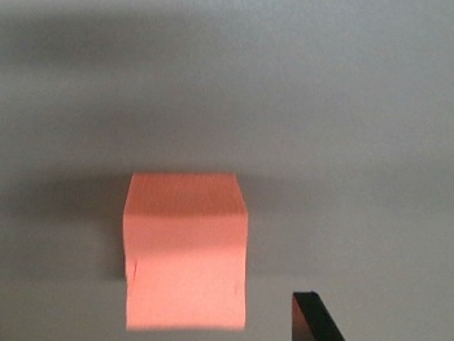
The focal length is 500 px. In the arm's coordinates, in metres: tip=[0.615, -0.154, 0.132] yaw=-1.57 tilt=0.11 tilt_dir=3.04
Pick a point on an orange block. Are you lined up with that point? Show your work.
Orange block: pixel (184, 221)
Where the gripper would land: (155, 211)
Offset right in the picture: about 0.014 m
Offset up in the picture: about -0.003 m
Picture right, in the arm's axes = (cos(yaw), sin(yaw)) = (cos(-1.57), sin(-1.57)) = (0.001, -1.000)
Picture up, in the arm's axes = (-sin(yaw), cos(yaw)) = (1.000, 0.001)
Move = offset right * picture right + offset up * picture up = 0.014 * (0.001, -1.000) + (-0.003) * (1.000, 0.001) = (-0.003, -0.014) m
Target = tip + move = (0.615, -0.154) + (-0.003, -0.014) = (0.612, -0.168) m
Distance to move = sqrt((-0.003)^2 + (-0.014)^2) = 0.014 m
Lined up (within 0.02 m)? 0.014 < 0.02, so yes
